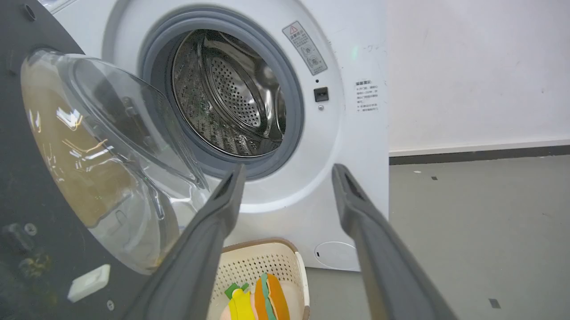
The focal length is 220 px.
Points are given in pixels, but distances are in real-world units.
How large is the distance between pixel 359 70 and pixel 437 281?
21.10 inches

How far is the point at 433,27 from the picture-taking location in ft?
2.138

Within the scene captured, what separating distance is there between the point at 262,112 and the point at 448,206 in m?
0.702

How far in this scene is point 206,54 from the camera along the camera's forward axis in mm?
725

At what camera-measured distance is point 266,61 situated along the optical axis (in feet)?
1.130

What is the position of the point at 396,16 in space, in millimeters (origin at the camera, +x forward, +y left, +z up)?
(661, -353, 442)

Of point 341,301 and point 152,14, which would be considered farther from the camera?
point 341,301

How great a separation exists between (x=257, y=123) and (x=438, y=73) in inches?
25.57

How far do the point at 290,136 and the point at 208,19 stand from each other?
229 mm

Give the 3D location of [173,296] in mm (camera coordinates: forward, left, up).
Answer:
(54, 28, -35)

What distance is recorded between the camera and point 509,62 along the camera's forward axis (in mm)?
644

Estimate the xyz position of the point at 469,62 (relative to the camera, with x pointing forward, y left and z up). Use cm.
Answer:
(67.2, -59.5, 31.0)

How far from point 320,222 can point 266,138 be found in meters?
0.460

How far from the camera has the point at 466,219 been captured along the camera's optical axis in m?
0.629

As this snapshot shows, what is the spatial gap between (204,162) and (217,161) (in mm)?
32

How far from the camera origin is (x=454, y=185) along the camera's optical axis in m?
0.754

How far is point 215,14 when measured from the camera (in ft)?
1.079

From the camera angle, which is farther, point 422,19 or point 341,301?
point 422,19

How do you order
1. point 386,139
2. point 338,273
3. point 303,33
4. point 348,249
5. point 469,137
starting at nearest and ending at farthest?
point 303,33
point 386,139
point 348,249
point 338,273
point 469,137

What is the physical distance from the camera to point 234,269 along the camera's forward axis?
0.564 meters

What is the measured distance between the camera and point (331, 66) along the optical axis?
0.324 m

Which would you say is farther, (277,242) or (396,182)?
(396,182)

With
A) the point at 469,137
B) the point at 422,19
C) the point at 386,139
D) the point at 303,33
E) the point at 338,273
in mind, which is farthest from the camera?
the point at 469,137
